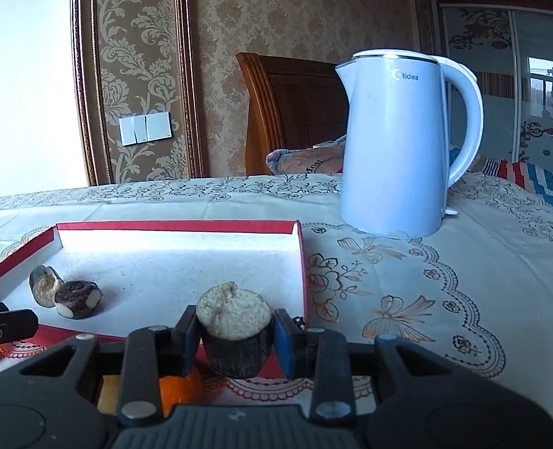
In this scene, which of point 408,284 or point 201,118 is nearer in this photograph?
point 408,284

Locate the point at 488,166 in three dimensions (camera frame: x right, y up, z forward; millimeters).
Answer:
(1424, 387, 1859)

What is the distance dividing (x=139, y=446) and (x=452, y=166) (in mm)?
480

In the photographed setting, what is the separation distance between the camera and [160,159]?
1.051 m

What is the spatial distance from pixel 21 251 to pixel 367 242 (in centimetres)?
41.2

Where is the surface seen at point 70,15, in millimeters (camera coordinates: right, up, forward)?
(-588, 638, 700)

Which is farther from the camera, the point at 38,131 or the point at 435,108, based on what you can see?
the point at 38,131

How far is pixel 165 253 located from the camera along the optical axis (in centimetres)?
36.0

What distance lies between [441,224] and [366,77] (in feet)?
0.745

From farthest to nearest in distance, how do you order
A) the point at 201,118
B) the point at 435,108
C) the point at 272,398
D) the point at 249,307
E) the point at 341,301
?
1. the point at 201,118
2. the point at 435,108
3. the point at 341,301
4. the point at 272,398
5. the point at 249,307

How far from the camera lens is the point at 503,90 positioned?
2.617 meters

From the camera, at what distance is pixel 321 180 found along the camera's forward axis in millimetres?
645

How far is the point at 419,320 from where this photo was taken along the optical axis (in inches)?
9.75

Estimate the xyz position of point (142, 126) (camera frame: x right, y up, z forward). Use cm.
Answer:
(-42.4, 32.1, 97.1)

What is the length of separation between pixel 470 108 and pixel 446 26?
3.549m

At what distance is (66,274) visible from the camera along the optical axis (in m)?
0.315

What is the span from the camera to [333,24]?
5.164 feet

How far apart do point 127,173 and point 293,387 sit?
96.4 cm

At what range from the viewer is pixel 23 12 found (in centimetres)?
62.6

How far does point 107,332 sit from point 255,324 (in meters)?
0.178

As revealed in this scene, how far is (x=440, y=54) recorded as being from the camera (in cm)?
274.8

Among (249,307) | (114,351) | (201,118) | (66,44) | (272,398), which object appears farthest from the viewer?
(201,118)

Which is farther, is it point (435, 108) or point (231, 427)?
point (435, 108)
